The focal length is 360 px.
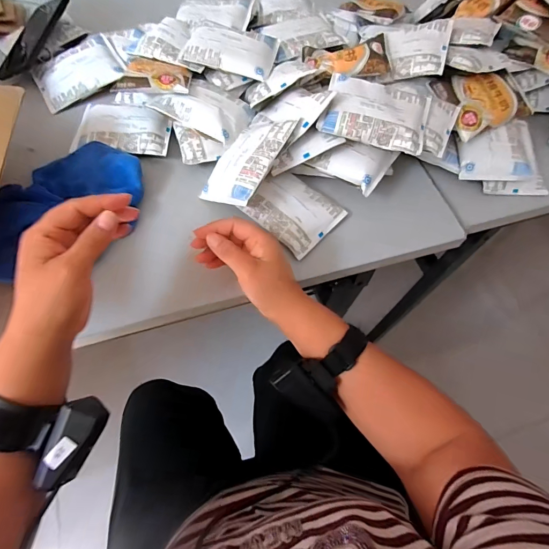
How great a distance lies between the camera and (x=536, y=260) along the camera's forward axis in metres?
1.652

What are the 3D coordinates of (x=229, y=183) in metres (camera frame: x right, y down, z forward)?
(-0.055, -0.111, 0.442)

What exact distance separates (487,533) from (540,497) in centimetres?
5.8

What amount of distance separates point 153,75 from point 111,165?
13.9 cm

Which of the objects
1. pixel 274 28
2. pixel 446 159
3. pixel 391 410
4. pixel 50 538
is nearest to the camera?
pixel 391 410

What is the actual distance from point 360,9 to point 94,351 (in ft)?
3.698

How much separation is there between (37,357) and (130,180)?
257 mm

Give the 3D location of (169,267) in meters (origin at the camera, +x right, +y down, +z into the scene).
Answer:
(-0.132, -0.009, 0.453)

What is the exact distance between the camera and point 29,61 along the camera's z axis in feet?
1.886

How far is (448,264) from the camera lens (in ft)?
2.323

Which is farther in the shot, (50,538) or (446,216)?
(50,538)

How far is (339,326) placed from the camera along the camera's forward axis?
35.8cm

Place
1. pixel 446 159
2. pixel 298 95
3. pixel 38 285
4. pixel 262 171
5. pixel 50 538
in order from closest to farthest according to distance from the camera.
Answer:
pixel 38 285 < pixel 262 171 < pixel 298 95 < pixel 446 159 < pixel 50 538

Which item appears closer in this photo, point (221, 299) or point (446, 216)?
point (221, 299)

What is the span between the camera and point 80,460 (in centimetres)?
29.1

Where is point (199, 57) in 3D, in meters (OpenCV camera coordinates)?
(-0.107, -0.308, 0.517)

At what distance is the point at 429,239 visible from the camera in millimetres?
493

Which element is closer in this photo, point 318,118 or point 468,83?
point 318,118

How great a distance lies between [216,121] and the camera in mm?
485

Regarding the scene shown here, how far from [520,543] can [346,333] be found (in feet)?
0.640

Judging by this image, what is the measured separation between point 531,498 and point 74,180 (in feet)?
1.816

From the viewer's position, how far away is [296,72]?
47.8 cm

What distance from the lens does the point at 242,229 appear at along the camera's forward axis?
0.372 meters
